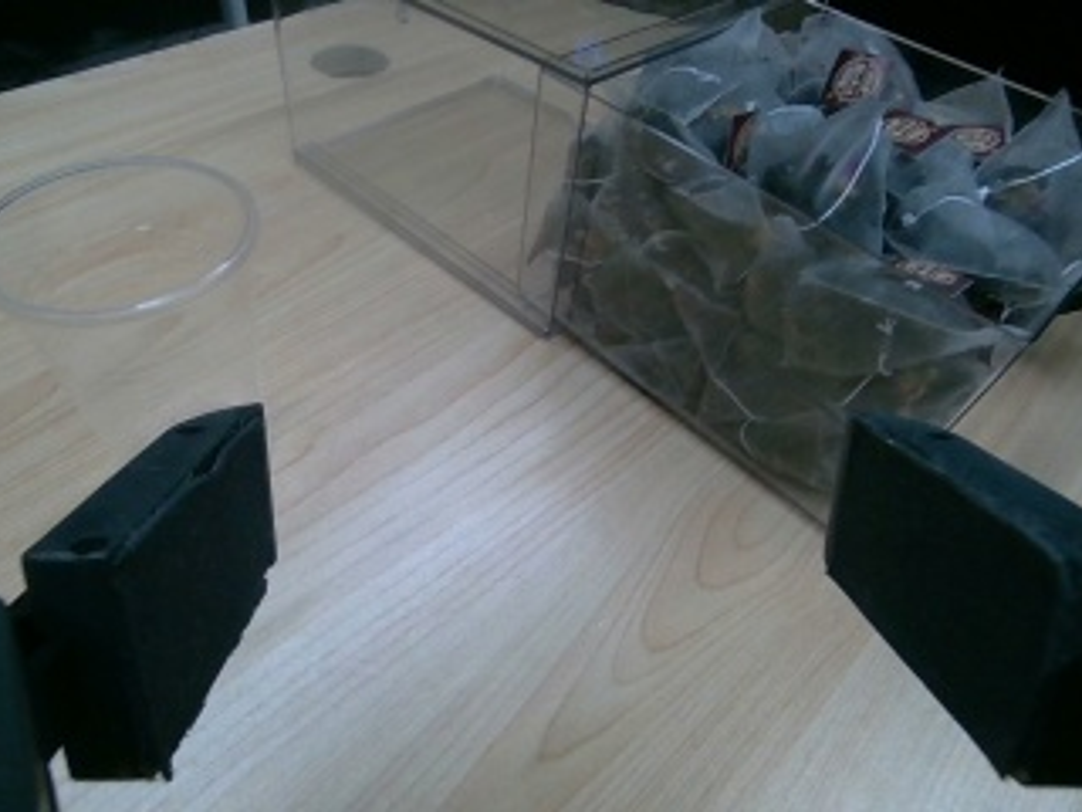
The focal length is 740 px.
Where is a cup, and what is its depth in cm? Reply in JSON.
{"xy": [109, 248], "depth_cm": 22.1}
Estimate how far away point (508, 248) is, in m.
0.295
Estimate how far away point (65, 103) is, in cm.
41.4
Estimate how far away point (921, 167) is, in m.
0.232
